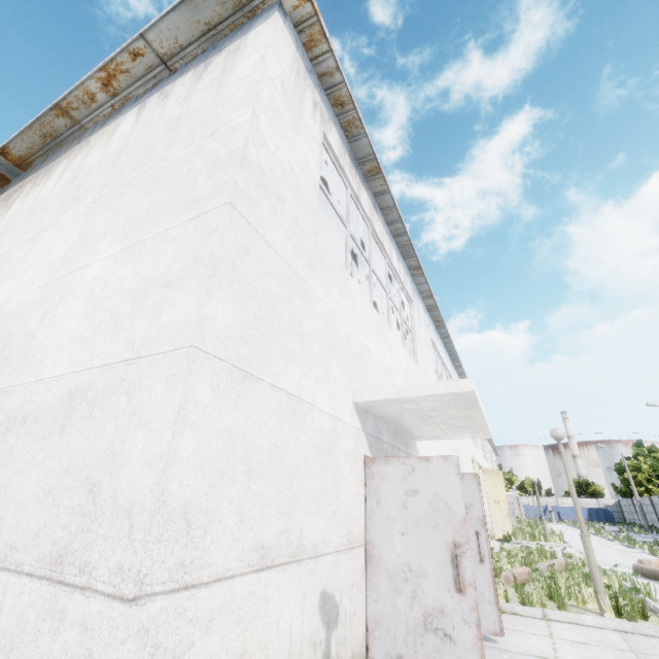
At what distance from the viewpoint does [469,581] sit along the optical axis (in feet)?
11.0

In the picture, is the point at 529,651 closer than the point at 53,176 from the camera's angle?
Yes

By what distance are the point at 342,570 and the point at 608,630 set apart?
5.58m

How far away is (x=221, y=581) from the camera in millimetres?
2037

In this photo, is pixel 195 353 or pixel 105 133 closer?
pixel 195 353

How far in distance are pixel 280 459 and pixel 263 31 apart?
5286 millimetres

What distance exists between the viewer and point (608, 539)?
22.9 metres

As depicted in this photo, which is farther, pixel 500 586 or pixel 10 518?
pixel 500 586

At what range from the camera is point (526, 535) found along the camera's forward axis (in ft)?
69.8

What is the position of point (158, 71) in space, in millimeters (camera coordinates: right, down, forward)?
(-2982, -4486, 5730)

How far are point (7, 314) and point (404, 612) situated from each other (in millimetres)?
5844

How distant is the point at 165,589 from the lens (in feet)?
5.64

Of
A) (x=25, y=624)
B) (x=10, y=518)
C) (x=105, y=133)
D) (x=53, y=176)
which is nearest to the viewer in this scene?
(x=25, y=624)

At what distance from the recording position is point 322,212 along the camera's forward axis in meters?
8.25

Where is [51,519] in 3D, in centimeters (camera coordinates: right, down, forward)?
(-175, 119, 207)

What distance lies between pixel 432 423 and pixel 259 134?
468 centimetres

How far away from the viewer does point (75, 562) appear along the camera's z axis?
1823mm

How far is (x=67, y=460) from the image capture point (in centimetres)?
226

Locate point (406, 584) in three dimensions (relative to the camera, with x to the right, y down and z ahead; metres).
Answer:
(0.83, 2.77, 3.58)

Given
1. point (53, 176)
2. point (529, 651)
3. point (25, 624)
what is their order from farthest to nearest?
point (53, 176), point (529, 651), point (25, 624)

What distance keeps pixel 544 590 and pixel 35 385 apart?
10.1 metres

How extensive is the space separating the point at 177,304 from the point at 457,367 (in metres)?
16.2

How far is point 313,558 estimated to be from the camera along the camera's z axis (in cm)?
294
